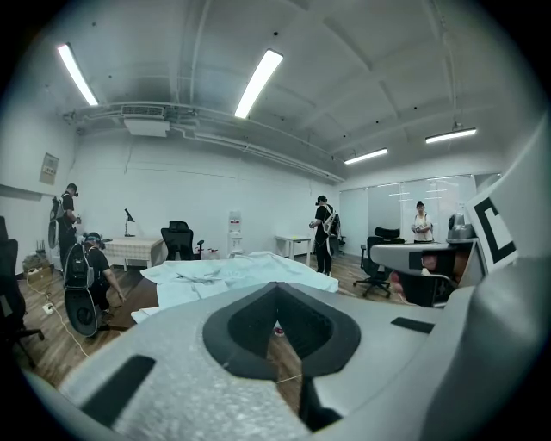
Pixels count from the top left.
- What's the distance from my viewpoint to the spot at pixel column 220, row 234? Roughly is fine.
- 2.7m
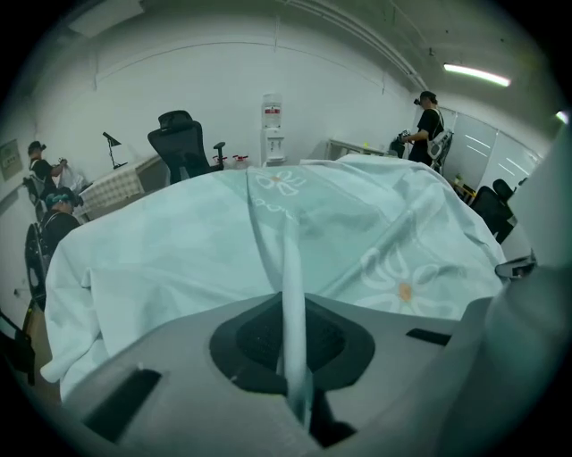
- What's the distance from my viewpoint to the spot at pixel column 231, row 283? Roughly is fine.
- 0.1m
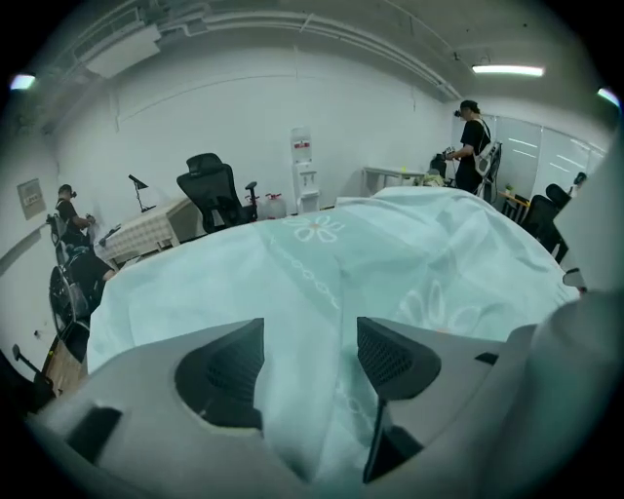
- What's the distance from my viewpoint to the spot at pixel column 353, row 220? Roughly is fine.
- 0.4m
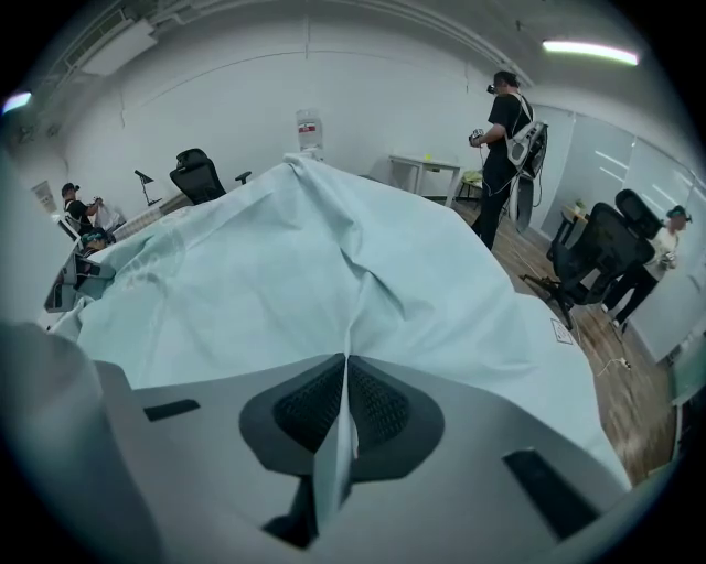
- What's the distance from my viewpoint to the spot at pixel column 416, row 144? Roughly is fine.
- 2.0m
